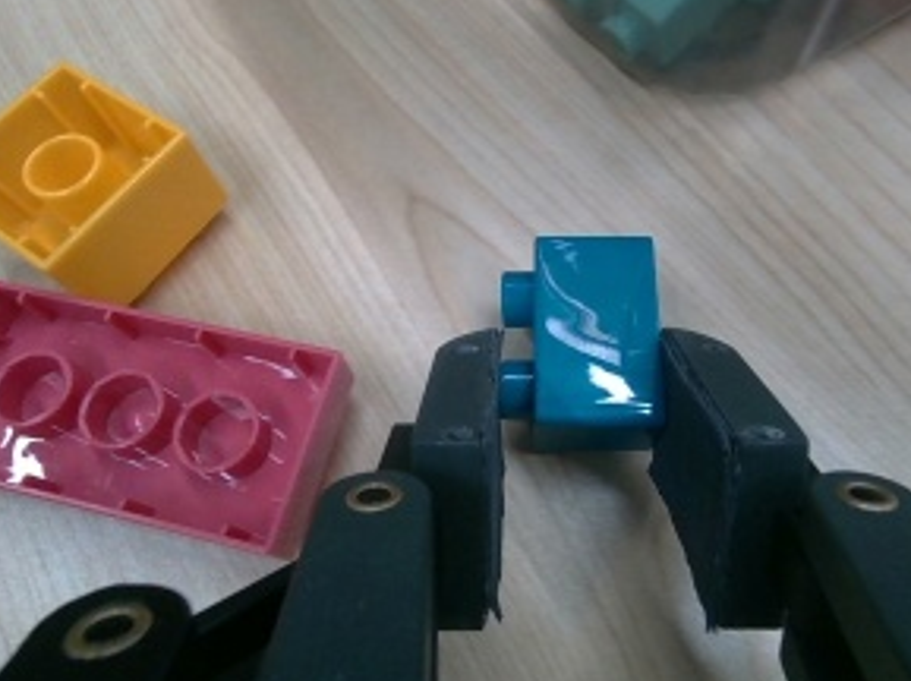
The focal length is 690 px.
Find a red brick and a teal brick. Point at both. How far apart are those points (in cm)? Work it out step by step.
Red brick: at (121, 420), depth ≈ 10.8 cm
Teal brick: at (591, 345), depth ≈ 9.0 cm
Offset in the image plane ≈ 7.4 cm
Depth offset = 10.8 - 9.0 = 1.8 cm
Total distance = sqrt(offset in the image plane^2 + depth offset^2) = sqrt(7.4^2 + 1.8^2) = 7.6 cm
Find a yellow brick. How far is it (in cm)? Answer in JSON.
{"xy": [80, 181], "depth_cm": 11.9}
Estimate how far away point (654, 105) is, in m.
0.14
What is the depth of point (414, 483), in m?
0.07
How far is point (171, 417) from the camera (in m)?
0.11
